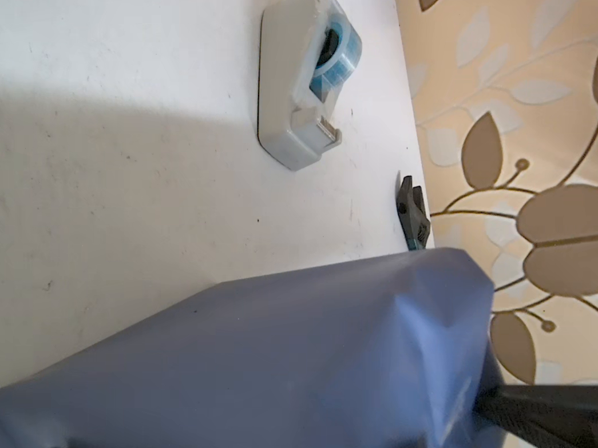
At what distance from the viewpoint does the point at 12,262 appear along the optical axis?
0.428 feet

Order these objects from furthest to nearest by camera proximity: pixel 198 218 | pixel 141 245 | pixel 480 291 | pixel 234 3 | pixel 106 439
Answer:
pixel 234 3, pixel 198 218, pixel 141 245, pixel 480 291, pixel 106 439

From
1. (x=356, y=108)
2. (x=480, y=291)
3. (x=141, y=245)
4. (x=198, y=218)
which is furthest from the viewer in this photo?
(x=356, y=108)

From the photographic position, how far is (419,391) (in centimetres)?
9.6

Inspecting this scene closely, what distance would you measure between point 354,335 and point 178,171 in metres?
0.150

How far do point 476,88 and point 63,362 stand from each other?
2.269 ft

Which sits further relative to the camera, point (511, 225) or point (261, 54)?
point (511, 225)

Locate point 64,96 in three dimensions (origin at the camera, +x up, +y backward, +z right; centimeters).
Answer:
(5.2, -15.9, -10.3)

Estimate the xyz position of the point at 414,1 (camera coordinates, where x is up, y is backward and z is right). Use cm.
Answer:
(34.8, -70.6, 18.8)

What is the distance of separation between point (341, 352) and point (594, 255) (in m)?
0.657

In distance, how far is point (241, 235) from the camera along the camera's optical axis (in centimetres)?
24.4

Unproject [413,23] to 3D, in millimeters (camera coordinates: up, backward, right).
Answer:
(315, -707, 187)

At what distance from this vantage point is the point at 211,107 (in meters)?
0.240

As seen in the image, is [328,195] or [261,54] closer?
[261,54]

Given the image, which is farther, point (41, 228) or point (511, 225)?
point (511, 225)

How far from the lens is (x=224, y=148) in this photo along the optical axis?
0.799 ft

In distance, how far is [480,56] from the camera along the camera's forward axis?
0.661 metres

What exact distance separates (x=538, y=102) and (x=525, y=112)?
0.064 ft

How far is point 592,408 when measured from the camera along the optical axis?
122mm

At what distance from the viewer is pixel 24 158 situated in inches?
5.53

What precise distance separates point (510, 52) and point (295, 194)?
50.9cm

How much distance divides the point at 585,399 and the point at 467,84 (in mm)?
629

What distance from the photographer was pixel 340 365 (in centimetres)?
8.3
